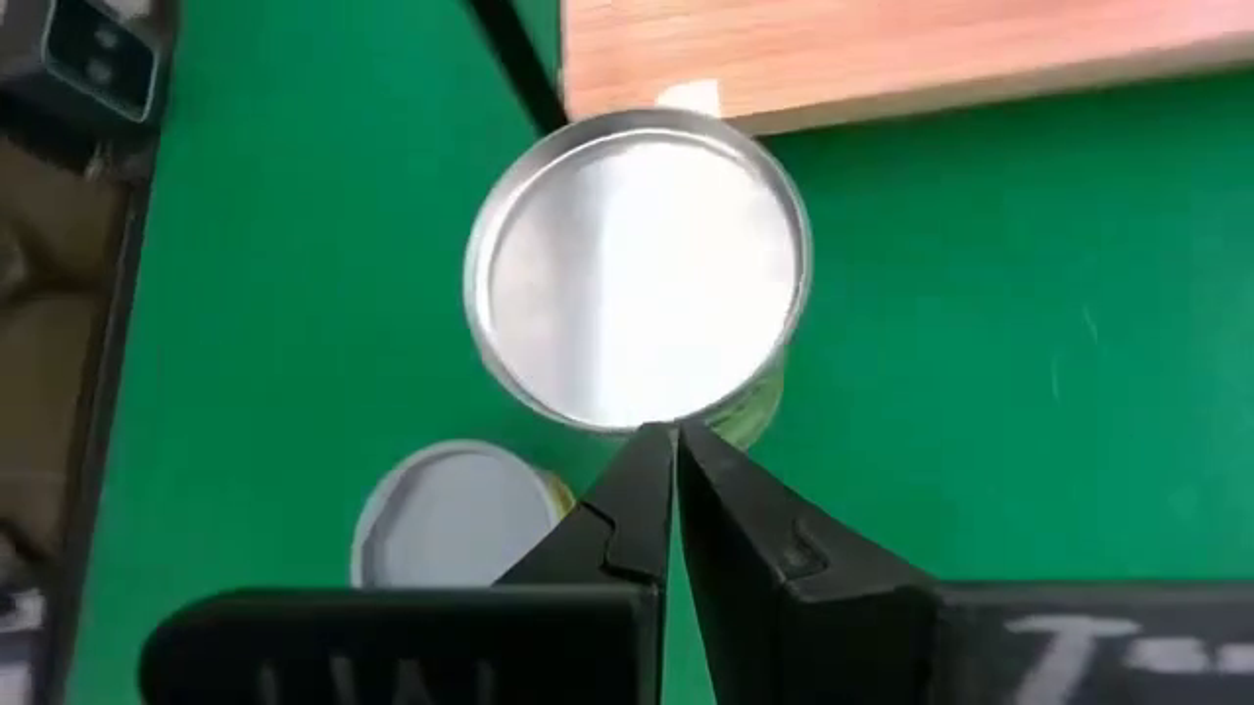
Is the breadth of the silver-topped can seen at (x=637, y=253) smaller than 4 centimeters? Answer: Nope
